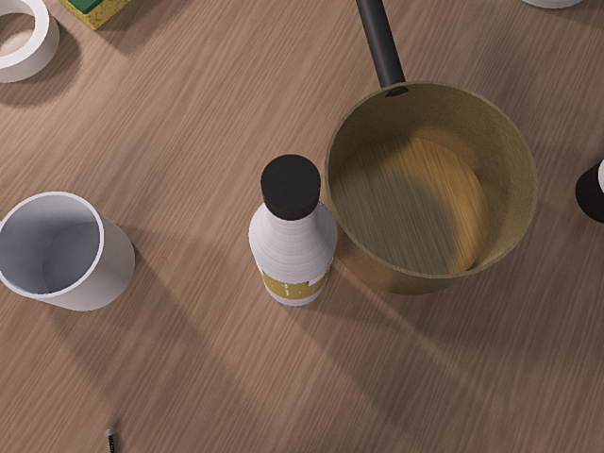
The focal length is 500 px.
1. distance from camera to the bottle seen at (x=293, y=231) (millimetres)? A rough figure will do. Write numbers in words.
Two hundred seventy-six millimetres.
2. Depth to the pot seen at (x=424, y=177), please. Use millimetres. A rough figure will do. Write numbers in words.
Four hundred ninety-one millimetres.
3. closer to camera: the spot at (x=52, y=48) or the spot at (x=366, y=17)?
The spot at (x=366, y=17).
